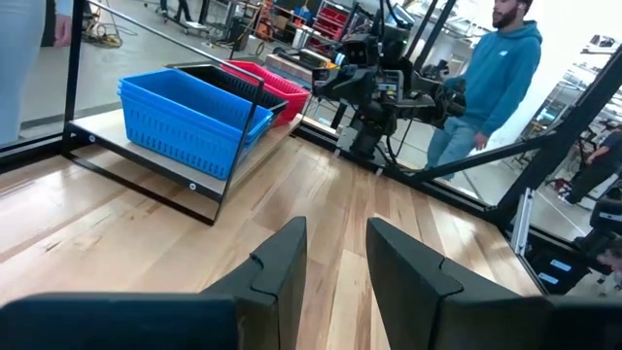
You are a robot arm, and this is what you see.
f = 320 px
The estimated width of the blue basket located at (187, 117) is 14.7 cm.
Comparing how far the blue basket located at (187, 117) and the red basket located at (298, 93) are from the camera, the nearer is the blue basket.
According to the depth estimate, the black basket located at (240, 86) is 56.0 cm from the camera.
